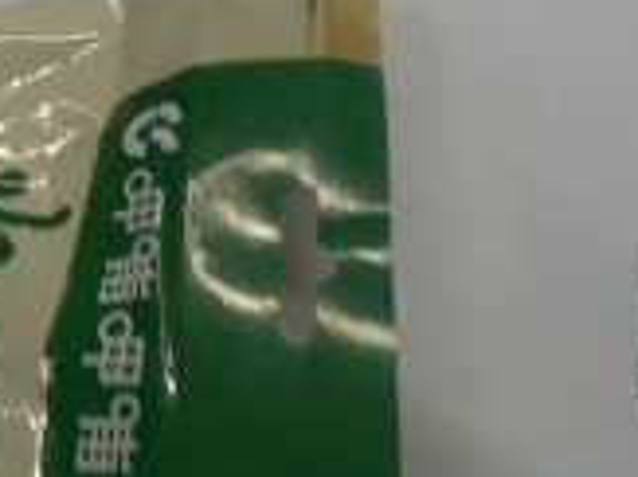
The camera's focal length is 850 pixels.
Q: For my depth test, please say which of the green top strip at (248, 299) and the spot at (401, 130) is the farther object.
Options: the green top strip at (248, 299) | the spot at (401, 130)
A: the spot at (401, 130)
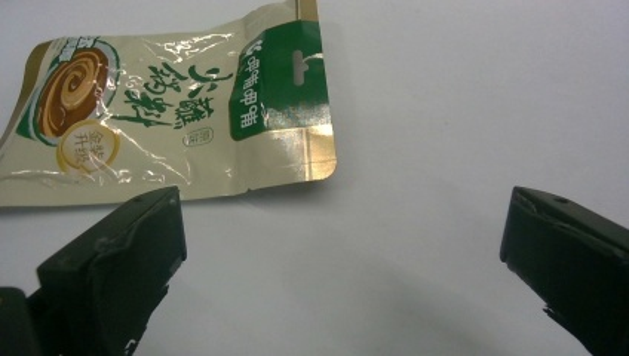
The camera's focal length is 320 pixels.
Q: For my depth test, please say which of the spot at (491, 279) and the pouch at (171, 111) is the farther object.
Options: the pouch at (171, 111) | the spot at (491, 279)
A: the pouch at (171, 111)
